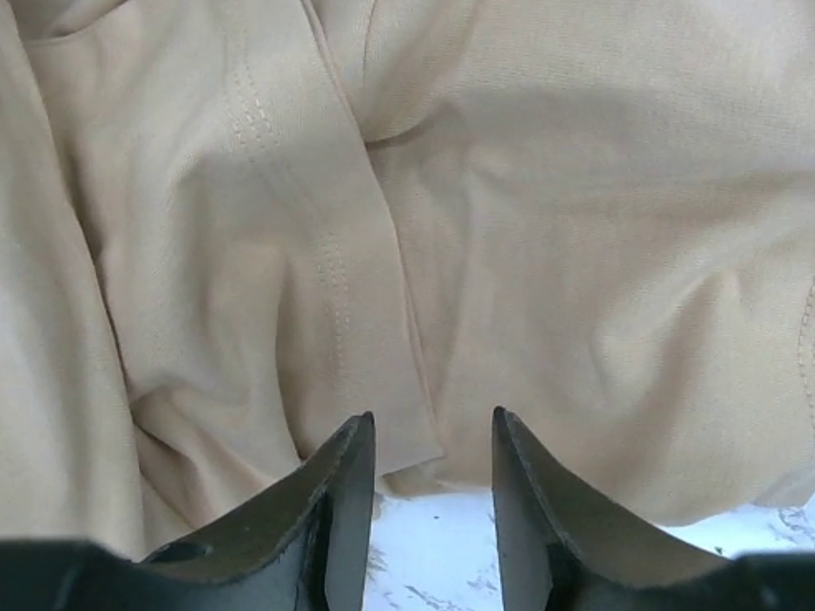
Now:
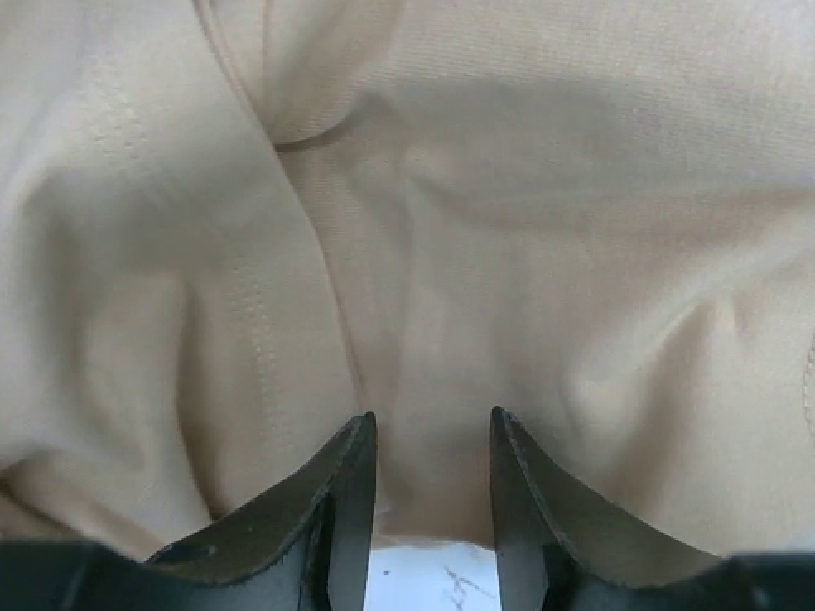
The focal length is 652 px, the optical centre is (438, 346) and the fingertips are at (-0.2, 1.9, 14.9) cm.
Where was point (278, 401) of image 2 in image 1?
[350, 357]
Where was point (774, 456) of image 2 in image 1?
[769, 406]
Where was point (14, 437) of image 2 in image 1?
[152, 369]
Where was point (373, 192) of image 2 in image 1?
[441, 182]
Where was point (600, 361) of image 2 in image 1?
[624, 322]
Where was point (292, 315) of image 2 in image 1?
[371, 283]
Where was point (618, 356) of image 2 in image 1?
[640, 318]
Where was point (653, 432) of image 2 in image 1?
[669, 384]
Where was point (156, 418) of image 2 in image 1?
[259, 361]
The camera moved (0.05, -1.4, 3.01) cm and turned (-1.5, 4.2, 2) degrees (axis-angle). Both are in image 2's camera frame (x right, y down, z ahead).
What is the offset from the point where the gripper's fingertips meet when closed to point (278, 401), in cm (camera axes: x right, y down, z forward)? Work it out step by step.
Same point in image 1: (350, 357)
Lens distortion: small
Corrected for the turn = (350, 357) rotated by (1.5, -4.2, -2) degrees = (301, 344)
Shift in y = 344 - 401 = -57 px
Pixels from centre = 344 - 346 = -2 px
Depth = (focal length * move down - pixels from centre * move ahead) / shift = (652 * (-1.4) - (-2) * 3.01) / (-57) = (-912.8 - (-6.02)) / (-57) = -906.78 / (-57) = 15.9 cm
Right of the camera = (x - centre x) * depth / focal length = (278 - 438) * 15.9 / 652 = -3.9 cm
Down from the camera = (y - centre y) * depth / focal length = (401 - 346) * 15.9 / 652 = 1.3 cm
Offset = (right, down, depth) - fingertips = (-3.9, 1.3, 15.9) - (-0.2, 1.9, 14.9) = (-3.7, -0.6, 1.0) cm
Between the fingers? maybe
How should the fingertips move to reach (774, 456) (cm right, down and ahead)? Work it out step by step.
Same point in image 1: (769, 406)
Lens distortion: small
Corrected for the turn = (769, 406) rotated by (1.5, -4.2, -2) degrees = (712, 377)
Shift in y = 377 - 456 = -79 px
Pixels from centre = 377 - 346 = 31 px
Depth = (focal length * move down - pixels from centre * move ahead) / shift = (652 * (-1.4) - 31 * 3.01) / (-79) = (-912.8 - 93.31) / (-79) = -1006.11 / (-79) = 12.7 cm
Right of the camera = (x - centre x) * depth / focal length = (774 - 438) * 12.7 / 652 = 6.5 cm
Down from the camera = (y - centre y) * depth / focal length = (456 - 346) * 12.7 / 652 = 2.1 cm
Offset = (right, down, depth) - fingertips = (6.5, 2.1, 12.7) - (-0.2, 1.9, 14.9) = (6.7, 0.2, -2.2) cm
Between the fingers? no
